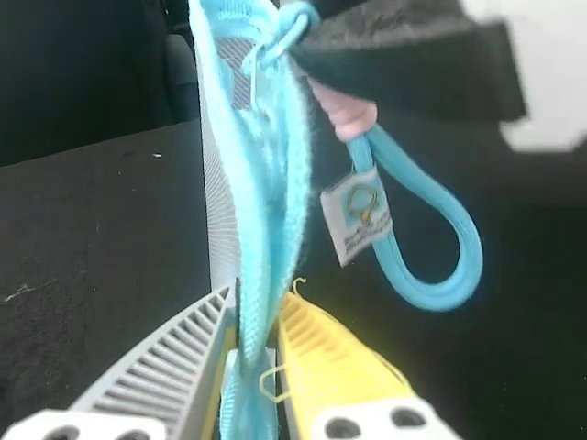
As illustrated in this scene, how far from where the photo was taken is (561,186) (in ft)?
1.145

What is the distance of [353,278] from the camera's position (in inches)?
12.34

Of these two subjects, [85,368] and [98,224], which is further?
[98,224]

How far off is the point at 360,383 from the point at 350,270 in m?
0.234

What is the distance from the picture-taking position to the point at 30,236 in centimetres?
37.7

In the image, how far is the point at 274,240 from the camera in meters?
0.114

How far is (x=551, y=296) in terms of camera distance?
0.286 metres

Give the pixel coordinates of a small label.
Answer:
(358,215)

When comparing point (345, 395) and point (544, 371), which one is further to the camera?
point (544, 371)

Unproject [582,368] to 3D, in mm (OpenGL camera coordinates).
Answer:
(182, -94, -251)

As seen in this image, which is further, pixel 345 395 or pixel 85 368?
pixel 85 368

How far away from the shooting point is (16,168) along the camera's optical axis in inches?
17.83

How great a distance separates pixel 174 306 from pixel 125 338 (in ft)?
0.129

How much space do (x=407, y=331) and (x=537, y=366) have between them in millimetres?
77

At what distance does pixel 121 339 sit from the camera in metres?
0.297

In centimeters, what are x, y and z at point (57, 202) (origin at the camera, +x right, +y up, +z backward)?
(-21.9, 1.1, -40.6)

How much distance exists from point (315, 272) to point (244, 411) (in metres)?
0.206

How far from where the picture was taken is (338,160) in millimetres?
393
